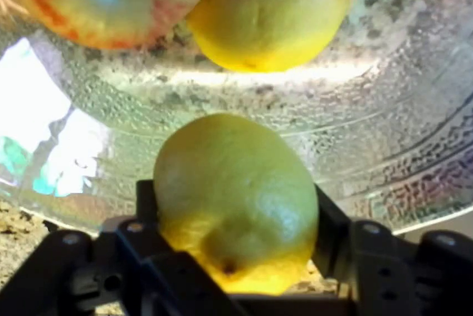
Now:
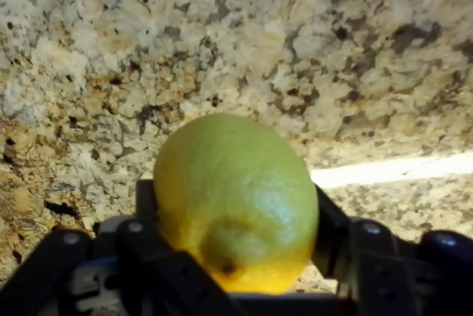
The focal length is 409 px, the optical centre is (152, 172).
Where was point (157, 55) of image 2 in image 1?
out of view
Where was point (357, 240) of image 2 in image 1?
on the gripper
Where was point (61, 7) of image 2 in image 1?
out of view
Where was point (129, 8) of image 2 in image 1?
out of view
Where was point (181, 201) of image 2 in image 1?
moved
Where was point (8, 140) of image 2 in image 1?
out of view
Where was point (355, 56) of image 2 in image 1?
out of view
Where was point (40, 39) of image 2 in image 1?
out of view
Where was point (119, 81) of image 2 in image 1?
out of view
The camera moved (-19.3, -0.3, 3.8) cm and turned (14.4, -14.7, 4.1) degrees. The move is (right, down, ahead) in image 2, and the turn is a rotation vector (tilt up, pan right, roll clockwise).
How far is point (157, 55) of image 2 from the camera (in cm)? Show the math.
Same point in image 1: out of view, so can't triangulate
Depth: about 25.1 cm
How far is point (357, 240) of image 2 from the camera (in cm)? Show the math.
Same point in image 1: it moves with the camera, so can't triangulate
Depth: about 11.8 cm
